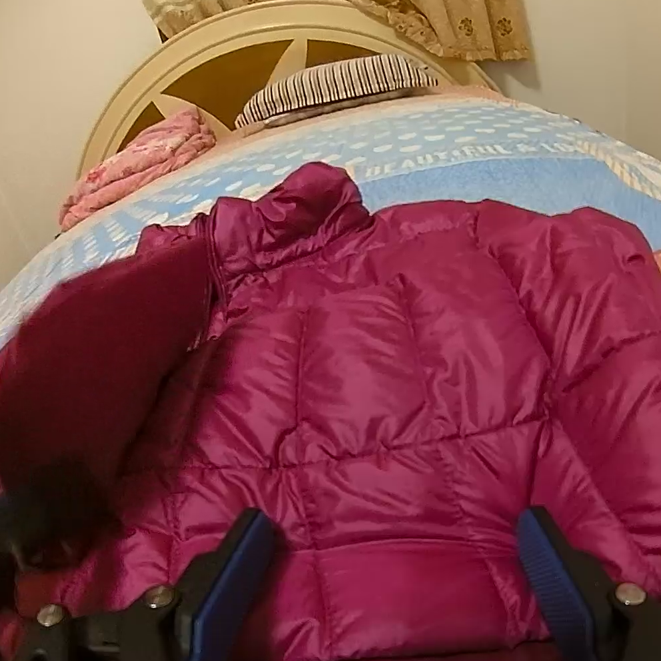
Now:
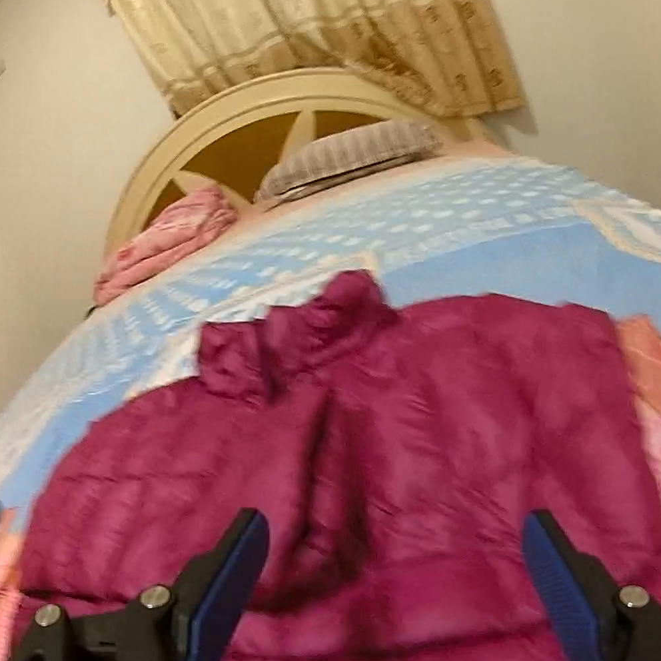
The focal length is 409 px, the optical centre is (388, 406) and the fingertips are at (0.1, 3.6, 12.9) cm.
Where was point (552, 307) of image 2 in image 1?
[569, 215]
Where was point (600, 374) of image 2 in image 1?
[636, 297]
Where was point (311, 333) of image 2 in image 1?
[266, 228]
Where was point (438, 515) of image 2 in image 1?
[416, 472]
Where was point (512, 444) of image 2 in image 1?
[516, 385]
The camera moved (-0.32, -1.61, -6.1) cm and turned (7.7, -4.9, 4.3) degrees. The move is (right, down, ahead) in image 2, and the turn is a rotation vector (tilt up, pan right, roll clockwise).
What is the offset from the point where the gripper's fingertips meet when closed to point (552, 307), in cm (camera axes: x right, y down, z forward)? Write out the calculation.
Same point in image 1: (569, 215)
Lens distortion: too large to triangulate
Depth ≈ 25.2 cm
Right of the camera ≈ 11.0 cm
Down from the camera ≈ -6.6 cm
Offset = (right, down, depth) - fingertips = (11.0, -6.6, 25.2) - (0.1, 3.6, 12.9) = (10.9, -10.2, 12.3) cm
Would closing now pinch that exact spot? no
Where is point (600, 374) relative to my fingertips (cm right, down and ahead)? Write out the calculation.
Same point in image 1: (636, 297)
Lens distortion: too large to triangulate
Depth ≈ 18.3 cm
Right of the camera ≈ 10.5 cm
Down from the camera ≈ -1.6 cm
Offset = (right, down, depth) - fingertips = (10.5, -1.6, 18.3) - (0.1, 3.6, 12.9) = (10.4, -5.2, 5.4) cm
Would closing now pinch that exact spot? no
